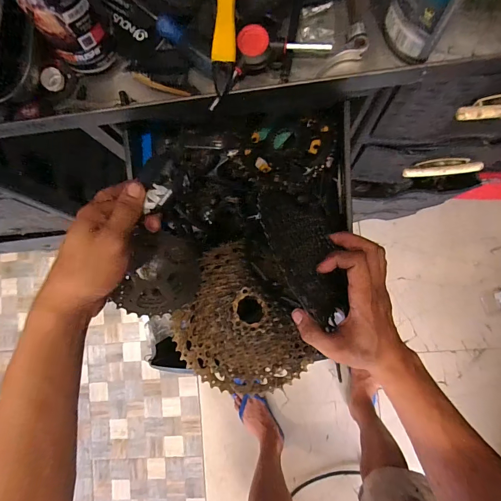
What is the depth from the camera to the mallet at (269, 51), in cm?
33.4
